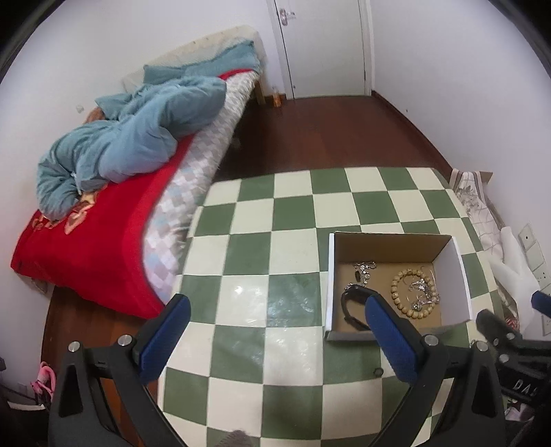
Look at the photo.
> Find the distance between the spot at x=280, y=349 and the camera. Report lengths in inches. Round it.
Approximately 10in
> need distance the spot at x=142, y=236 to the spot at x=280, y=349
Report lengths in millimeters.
Approximately 338mm
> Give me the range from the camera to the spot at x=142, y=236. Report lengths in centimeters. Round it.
Approximately 37cm
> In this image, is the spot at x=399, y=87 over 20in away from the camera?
Yep
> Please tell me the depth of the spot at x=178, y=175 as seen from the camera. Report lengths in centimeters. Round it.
Approximately 50cm
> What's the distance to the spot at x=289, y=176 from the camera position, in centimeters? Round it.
Approximately 44cm
